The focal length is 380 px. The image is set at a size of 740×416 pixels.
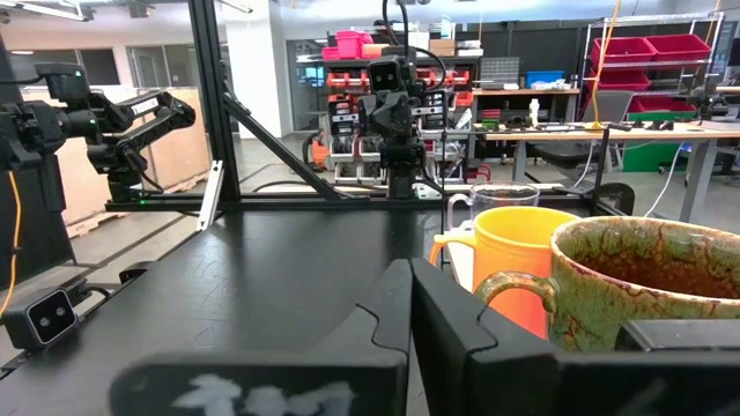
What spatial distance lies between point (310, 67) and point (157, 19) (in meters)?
1.913

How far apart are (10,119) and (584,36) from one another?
4605 mm

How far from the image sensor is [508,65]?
3843 millimetres

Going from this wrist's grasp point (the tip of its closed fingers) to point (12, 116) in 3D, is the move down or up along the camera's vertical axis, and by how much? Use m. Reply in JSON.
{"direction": "up", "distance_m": 0.157}

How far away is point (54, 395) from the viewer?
30.6 cm

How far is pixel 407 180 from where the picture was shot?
754mm

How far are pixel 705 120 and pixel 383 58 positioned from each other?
120.67 inches

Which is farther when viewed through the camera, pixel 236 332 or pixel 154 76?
pixel 154 76

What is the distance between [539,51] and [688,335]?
4553 mm

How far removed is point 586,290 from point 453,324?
0.435 ft

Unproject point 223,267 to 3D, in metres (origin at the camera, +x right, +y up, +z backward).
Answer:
(-0.211, -0.081, -0.532)

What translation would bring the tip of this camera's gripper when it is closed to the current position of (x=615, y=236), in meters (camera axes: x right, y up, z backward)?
(0.139, 0.003, -0.119)

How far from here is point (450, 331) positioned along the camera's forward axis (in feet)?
0.217

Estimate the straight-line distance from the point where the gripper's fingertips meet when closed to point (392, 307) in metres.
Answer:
0.037

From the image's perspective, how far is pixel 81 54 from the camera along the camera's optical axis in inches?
178.33

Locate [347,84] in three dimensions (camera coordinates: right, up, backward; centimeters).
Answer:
(-15.7, 81.3, -242.0)

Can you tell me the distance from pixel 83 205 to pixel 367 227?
357.9 centimetres

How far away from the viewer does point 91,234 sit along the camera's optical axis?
325.3cm

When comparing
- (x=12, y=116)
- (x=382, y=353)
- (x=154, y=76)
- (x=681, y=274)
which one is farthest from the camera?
(x=154, y=76)

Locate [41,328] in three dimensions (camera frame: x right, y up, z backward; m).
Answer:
(-0.327, -0.117, -0.367)

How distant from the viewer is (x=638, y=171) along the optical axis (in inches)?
141.34

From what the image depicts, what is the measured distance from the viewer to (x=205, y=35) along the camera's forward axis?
68.0 cm

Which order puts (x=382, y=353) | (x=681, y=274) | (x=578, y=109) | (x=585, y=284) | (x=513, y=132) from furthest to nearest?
(x=578, y=109) > (x=513, y=132) > (x=681, y=274) > (x=585, y=284) > (x=382, y=353)

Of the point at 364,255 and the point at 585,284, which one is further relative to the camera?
the point at 364,255

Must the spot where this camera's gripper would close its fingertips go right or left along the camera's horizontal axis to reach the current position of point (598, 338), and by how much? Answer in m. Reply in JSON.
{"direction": "right", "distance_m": 0.092}

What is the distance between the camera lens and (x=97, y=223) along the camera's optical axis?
11.013ft

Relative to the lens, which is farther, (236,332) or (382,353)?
(236,332)
